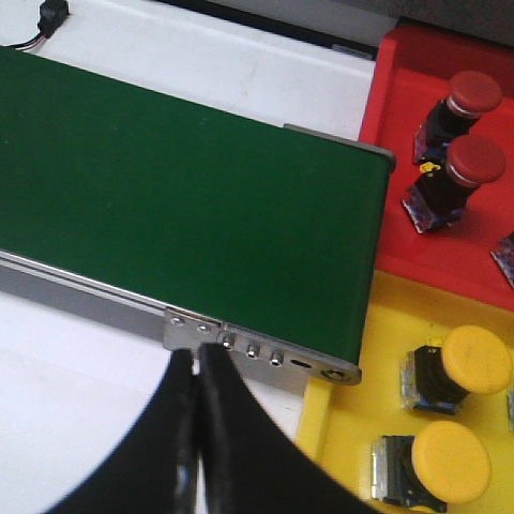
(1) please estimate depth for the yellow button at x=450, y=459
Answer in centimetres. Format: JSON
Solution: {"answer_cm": 25.9}
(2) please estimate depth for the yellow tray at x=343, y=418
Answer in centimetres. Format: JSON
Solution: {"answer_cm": 34.1}
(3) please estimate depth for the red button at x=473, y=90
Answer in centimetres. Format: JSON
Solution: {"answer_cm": 37.8}
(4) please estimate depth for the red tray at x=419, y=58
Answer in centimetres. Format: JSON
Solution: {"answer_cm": 47.9}
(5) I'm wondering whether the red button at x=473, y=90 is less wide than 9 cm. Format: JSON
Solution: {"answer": true}
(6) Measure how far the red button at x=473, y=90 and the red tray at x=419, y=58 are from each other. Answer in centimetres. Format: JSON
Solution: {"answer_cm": 11.7}
